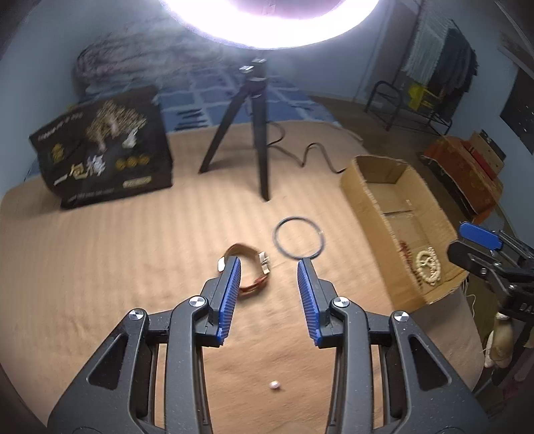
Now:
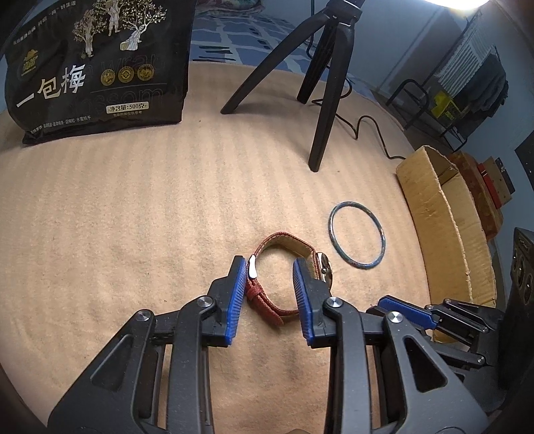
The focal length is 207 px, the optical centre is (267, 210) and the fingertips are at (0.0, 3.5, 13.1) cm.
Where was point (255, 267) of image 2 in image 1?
[224, 265]
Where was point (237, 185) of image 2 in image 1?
[211, 220]
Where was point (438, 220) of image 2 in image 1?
[370, 214]
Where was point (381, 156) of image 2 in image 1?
[327, 173]
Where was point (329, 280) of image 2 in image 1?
[268, 267]
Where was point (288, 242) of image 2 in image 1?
[242, 249]
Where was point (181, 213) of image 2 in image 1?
[179, 241]
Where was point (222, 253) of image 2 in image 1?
[205, 259]
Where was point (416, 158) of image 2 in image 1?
[348, 169]
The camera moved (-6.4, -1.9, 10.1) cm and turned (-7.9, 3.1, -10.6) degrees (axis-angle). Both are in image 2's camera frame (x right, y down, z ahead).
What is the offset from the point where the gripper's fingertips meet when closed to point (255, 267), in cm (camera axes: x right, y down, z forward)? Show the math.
Same point in image 1: (224, 265)
Lens distortion: too large to triangulate
Estimated depth: about 14.2 cm
Right of the camera = (x - centre x) * depth / focal length = (255 - 267) * 14.2 / 207 = -0.8 cm
Down from the camera = (y - centre y) * depth / focal length = (267 - 210) * 14.2 / 207 = 3.9 cm
Offset = (right, down, depth) - fingertips = (-0.8, 3.9, 14.2) - (0.0, 3.5, 13.1) = (-0.8, 0.4, 1.1) cm
Between the fingers? maybe
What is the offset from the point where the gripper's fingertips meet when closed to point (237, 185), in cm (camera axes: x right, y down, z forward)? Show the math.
Same point in image 1: (211, 220)
Lens distortion: small
Without the rotation = (211, 220) rotated by (7.9, -3.1, 10.6) degrees = (200, 180)
Shift in x = 200 - 237 = -37 px
Pixels from centre = 200 - 267 = -67 px
Depth = (focal length * move right - pixels from centre * move ahead) / shift = (207 * (-6.4) - (-67) * 10.1) / (-37) = (-1324.8 - (-676.7)) / (-37) = -648.1 / (-37) = 17.5 cm
Right of the camera = (x - centre x) * depth / focal length = (237 - 267) * 17.5 / 207 = -2.5 cm
Down from the camera = (y - centre y) * depth / focal length = (185 - 210) * 17.5 / 207 = -2.1 cm
Offset = (right, down, depth) - fingertips = (-2.5, -2.1, 17.5) - (0.0, 3.5, 13.1) = (-2.5, -5.6, 4.4) cm
Between the fingers? no
